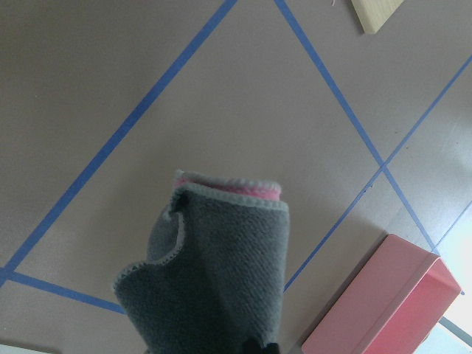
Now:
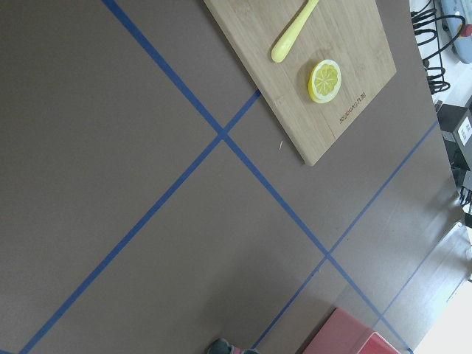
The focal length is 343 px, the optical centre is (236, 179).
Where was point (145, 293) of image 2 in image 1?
[164, 196]
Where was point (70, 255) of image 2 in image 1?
[58, 132]
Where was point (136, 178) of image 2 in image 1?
[141, 21]
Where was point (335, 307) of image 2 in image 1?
[388, 234]
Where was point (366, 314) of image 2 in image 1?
[419, 244]
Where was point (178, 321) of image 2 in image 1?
hidden
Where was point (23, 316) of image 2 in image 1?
[3, 215]
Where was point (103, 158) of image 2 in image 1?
out of view
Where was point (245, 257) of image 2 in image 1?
[287, 158]
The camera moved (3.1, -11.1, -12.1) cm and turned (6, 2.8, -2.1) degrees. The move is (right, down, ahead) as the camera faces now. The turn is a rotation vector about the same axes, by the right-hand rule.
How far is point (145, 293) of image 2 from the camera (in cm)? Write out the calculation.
Match in image 1: (164, 196)
Lens distortion: small
Corrected for the turn = (164, 196) rotated by (-6, -2.8, 2.1) degrees = (144, 230)
Disparity in y = 230 - 293 = -63 px
Pixels from centre = 230 - 179 = 51 px
Depth = (focal length * move down - pixels from centre * move ahead) / disparity = (343 * (-11.1) - 51 * (-12.1)) / (-63) = (-3807.3 - (-617.1)) / (-63) = -3190.2 / (-63) = 50.6 cm
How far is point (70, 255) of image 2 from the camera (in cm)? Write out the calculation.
Match in image 1: (58, 132)
Lens distortion: small
Corrected for the turn = (58, 132) rotated by (-6, -2.8, 2.1) degrees = (39, 161)
Disparity in y = 161 - 255 = -94 px
Pixels from centre = 161 - 179 = -18 px
Depth = (focal length * move down - pixels from centre * move ahead) / disparity = (343 * (-11.1) - (-18) * (-12.1)) / (-94) = (-3807.3 - 217.8) / (-94) = -4025.1 / (-94) = 42.8 cm
